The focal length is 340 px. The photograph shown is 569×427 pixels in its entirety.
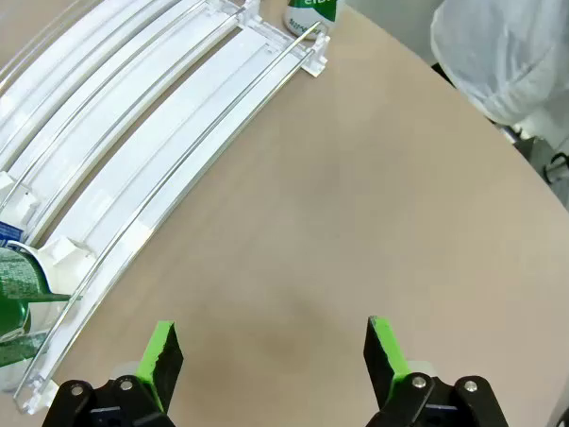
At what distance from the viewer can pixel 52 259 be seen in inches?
7.20

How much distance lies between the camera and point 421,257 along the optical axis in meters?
0.281

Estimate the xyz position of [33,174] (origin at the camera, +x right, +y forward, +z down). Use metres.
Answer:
(-0.206, 0.228, -0.033)

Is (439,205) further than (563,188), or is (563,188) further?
(563,188)

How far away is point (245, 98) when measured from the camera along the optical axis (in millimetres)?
275

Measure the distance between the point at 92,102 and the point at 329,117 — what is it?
0.678ft

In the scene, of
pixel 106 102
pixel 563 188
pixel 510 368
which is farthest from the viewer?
pixel 563 188

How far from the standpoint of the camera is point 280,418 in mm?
232

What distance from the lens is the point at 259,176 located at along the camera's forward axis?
0.269 metres

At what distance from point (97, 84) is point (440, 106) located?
1.083 ft

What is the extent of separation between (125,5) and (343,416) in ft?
1.402

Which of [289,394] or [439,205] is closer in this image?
[289,394]

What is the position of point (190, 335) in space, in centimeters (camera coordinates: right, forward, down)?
(-6.9, 23.4, 8.9)

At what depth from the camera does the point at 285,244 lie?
0.859ft

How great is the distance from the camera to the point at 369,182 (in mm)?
286

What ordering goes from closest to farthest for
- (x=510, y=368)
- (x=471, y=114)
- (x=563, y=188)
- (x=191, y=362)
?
(x=191, y=362) → (x=510, y=368) → (x=471, y=114) → (x=563, y=188)

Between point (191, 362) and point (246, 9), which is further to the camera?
point (246, 9)

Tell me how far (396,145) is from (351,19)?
0.493ft

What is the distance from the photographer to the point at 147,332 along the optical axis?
0.752 ft

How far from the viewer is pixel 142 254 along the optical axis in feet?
0.787

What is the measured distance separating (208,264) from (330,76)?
0.200 meters

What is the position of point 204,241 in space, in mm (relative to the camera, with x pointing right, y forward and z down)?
(-60, 251, 21)

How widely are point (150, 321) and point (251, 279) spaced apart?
0.271 feet
